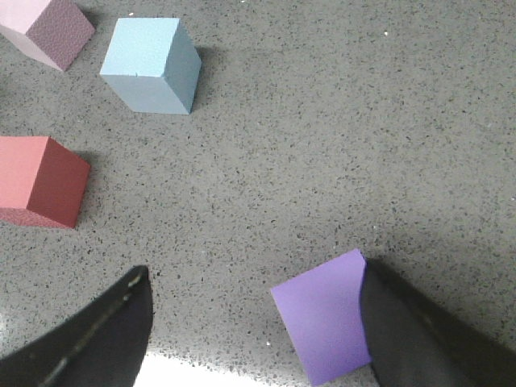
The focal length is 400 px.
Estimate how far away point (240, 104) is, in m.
0.372
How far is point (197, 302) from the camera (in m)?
0.314
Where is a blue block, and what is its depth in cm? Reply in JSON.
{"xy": [151, 68], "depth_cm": 32.4}
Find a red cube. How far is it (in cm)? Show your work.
Pixel: (43, 176)
Edge pixels: (45, 137), (45, 226)
Apparent size = 226 - 137 = 89 px
Actual size ≈ 7.8 cm
Distance from the camera = focal length × actual size / apparent size = 400 × 7.8 / 89 = 35.1 cm
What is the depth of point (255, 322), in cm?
30.1
